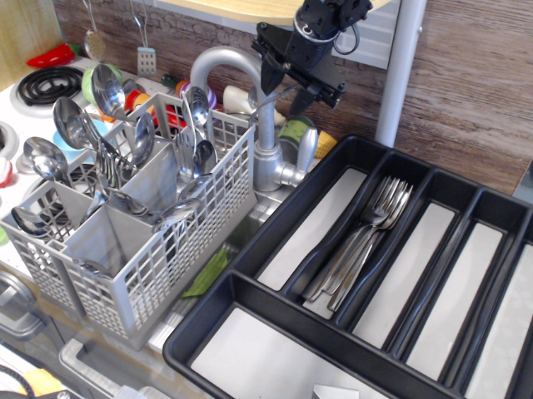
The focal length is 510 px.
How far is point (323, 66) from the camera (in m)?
0.469
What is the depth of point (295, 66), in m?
0.463
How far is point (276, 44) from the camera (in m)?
0.467
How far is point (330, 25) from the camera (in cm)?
41.5
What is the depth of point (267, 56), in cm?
47.8
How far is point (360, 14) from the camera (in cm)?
41.5
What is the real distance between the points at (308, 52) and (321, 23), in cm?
3.9
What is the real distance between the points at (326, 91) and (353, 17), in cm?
8.4
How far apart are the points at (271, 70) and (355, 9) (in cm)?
11.0
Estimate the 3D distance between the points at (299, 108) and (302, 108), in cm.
0.4
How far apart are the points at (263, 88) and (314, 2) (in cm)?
12.9
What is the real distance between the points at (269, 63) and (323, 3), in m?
0.098
